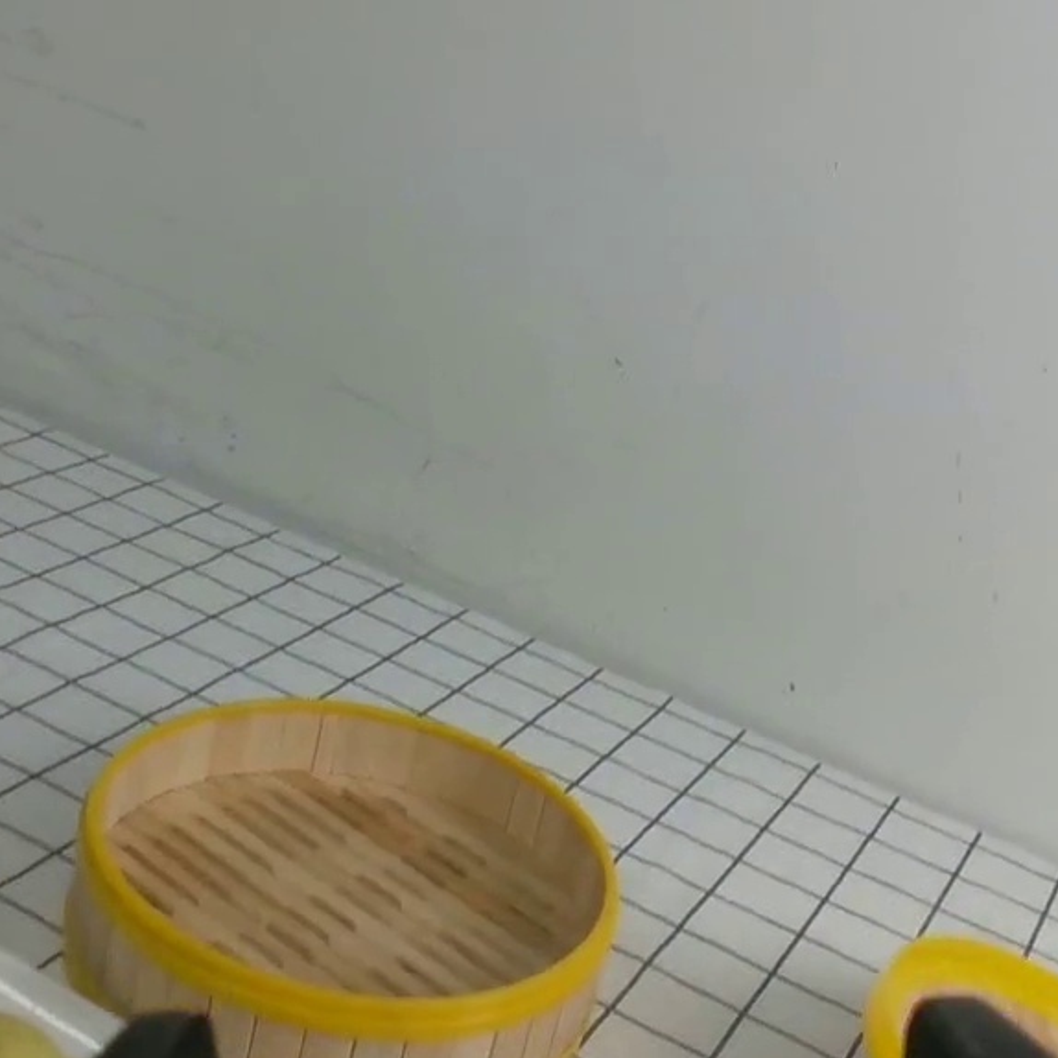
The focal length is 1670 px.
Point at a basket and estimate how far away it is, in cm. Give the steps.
Position in the image: (347, 887)
Edge pixels: (101, 774), (581, 1030)
Size in the image = √((581 − 101)² + (1030 − 774)²) = 544 px
True size ≈ 22.1 cm
Depth = focal length × true size ÷ size in the image = 1670 × 22.1 ÷ 544 = 67.8 cm
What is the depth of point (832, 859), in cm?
87.4
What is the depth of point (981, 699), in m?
0.919
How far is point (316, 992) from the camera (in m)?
0.594
